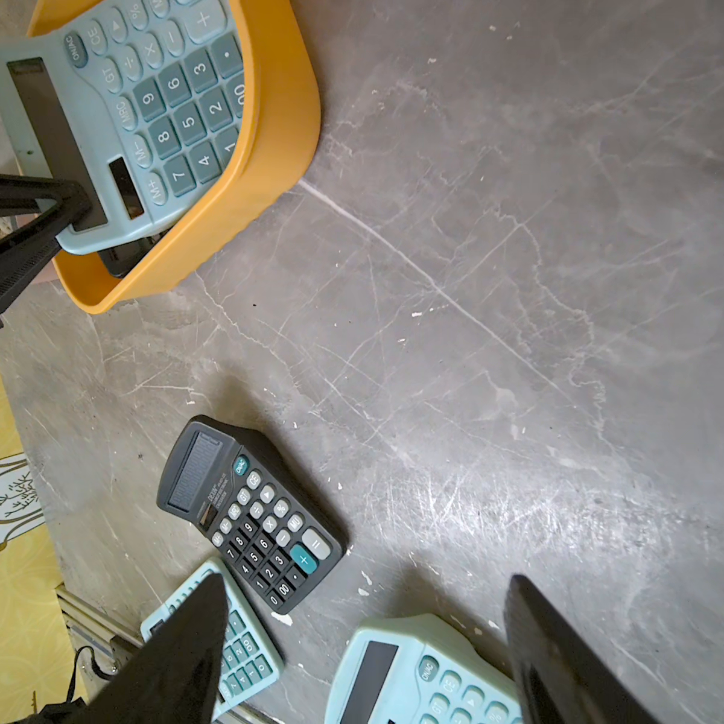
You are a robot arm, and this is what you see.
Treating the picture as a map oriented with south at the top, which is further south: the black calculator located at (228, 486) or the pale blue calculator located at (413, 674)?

the black calculator

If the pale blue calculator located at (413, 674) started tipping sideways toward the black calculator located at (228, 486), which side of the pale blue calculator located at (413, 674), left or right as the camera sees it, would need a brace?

left

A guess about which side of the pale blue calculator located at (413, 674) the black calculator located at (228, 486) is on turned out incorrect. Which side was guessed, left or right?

right

